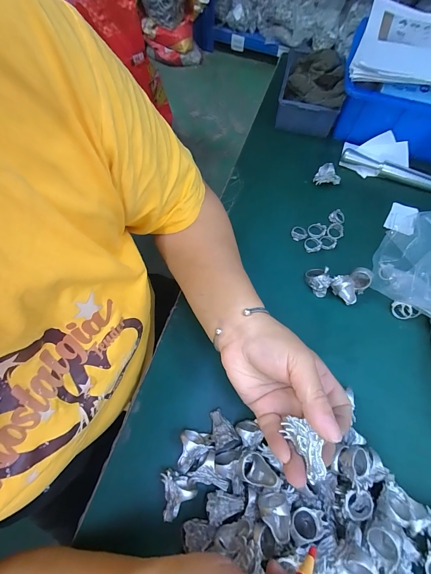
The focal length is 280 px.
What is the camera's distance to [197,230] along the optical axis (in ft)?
0.965

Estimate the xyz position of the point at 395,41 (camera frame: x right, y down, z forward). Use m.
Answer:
(0.276, -0.375, 0.430)

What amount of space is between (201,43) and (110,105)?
2.423 meters

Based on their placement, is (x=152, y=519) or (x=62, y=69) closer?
(x=62, y=69)

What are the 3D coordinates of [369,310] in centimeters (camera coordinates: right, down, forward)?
(19.5, 3.0, 35.6)

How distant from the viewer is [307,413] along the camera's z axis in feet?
0.635

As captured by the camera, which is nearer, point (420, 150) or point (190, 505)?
point (190, 505)

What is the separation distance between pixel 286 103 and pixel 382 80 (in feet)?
0.420

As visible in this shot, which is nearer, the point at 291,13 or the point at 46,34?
the point at 46,34

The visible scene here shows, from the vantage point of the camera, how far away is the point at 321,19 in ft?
5.756

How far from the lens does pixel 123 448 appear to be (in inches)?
11.36

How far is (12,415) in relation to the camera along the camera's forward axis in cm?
19.5

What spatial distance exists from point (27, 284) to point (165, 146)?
15.3 cm

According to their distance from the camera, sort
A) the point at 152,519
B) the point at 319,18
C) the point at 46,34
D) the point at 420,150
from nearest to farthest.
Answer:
1. the point at 46,34
2. the point at 152,519
3. the point at 420,150
4. the point at 319,18

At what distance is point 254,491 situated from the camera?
0.262 metres

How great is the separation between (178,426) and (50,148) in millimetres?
270

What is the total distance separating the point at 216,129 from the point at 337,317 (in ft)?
5.652

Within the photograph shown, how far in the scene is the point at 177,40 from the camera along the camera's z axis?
193.5 centimetres

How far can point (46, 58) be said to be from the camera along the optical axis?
13.6 centimetres

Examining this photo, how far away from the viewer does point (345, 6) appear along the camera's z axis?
159.6 centimetres

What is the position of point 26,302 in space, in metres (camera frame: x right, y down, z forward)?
(-0.110, 0.009, 0.164)

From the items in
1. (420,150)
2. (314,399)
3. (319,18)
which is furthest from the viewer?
(319,18)

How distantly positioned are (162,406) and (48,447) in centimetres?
11.3
